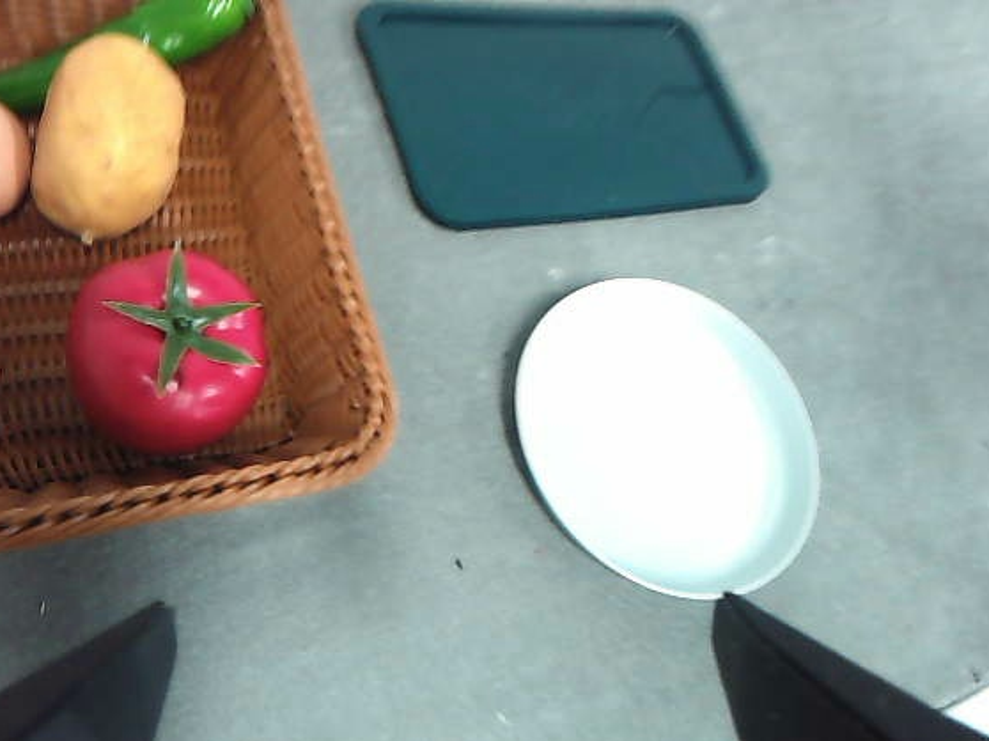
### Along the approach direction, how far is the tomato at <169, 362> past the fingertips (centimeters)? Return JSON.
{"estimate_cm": 18.4}

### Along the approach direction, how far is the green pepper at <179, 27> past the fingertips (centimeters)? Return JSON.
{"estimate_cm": 32.1}

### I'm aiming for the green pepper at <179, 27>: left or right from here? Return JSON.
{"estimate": "left"}

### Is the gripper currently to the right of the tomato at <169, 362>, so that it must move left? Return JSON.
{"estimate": true}

